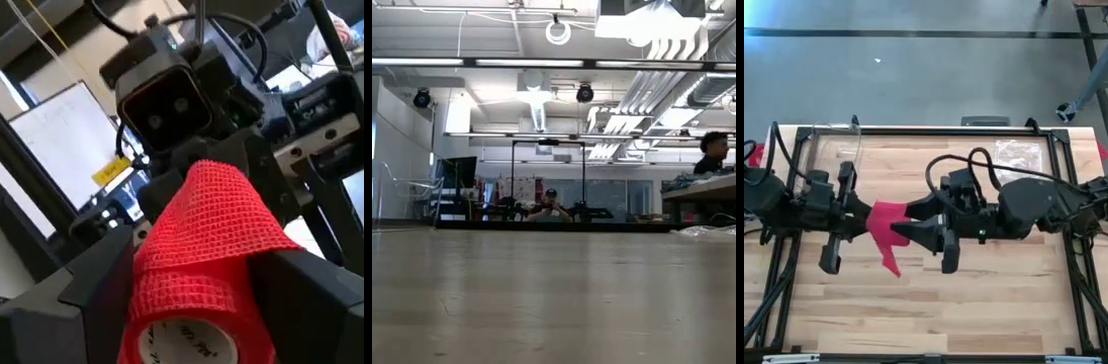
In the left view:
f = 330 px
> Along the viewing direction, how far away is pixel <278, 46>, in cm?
304 cm
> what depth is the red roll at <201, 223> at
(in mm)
102 mm
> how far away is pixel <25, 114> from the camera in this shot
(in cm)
257 cm
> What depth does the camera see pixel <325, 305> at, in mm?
64 mm
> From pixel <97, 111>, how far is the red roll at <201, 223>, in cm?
314 cm
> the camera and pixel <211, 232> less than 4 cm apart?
No
